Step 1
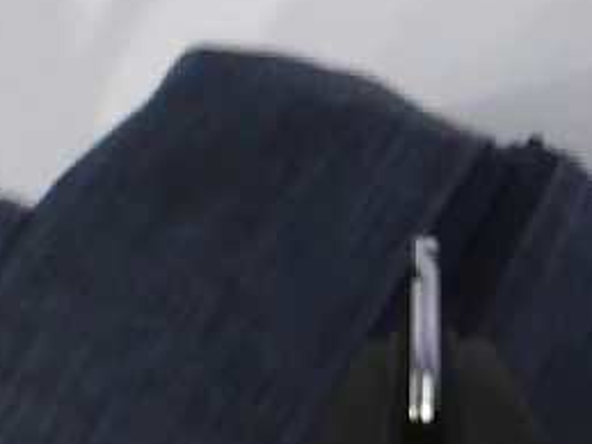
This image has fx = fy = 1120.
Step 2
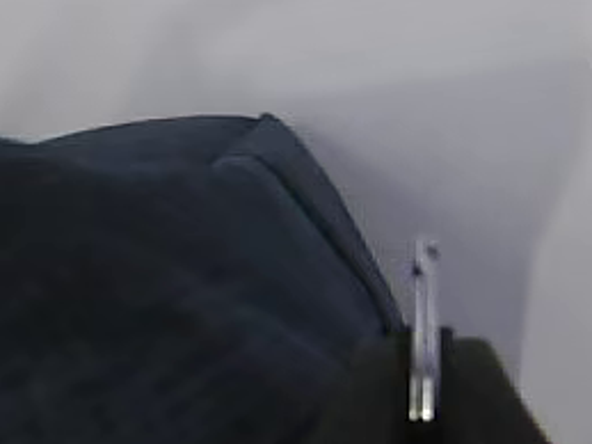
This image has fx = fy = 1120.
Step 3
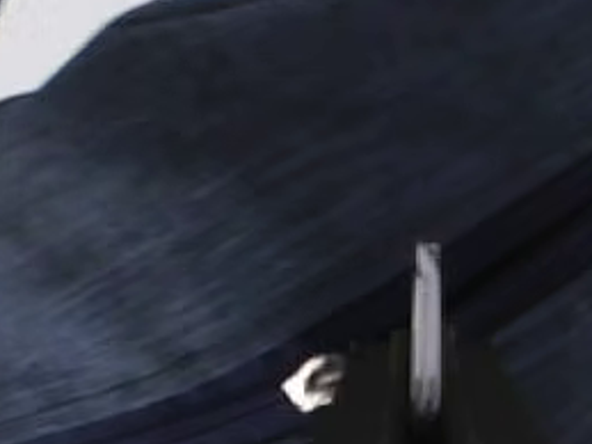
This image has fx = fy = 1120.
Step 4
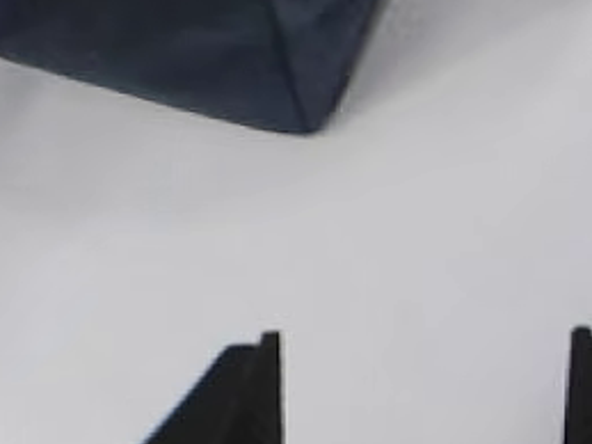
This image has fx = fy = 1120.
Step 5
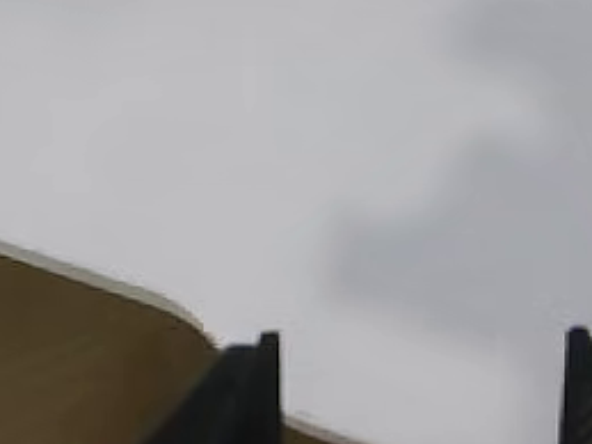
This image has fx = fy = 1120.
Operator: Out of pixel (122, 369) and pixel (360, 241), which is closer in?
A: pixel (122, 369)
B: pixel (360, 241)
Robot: B
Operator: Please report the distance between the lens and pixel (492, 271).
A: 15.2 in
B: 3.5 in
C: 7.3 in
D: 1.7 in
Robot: A
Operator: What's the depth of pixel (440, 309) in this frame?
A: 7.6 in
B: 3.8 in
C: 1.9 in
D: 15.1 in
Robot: D
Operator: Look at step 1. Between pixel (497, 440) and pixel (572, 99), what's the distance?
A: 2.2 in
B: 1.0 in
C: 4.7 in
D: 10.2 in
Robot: D
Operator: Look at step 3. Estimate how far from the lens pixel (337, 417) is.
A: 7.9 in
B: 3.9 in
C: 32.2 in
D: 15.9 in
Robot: B
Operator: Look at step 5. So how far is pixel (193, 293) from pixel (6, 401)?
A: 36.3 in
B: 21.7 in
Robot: A
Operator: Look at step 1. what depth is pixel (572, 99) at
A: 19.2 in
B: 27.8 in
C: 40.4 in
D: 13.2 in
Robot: D
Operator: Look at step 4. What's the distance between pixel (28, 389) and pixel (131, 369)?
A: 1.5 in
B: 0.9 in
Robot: A
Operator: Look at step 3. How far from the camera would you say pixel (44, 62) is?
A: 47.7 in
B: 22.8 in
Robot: B
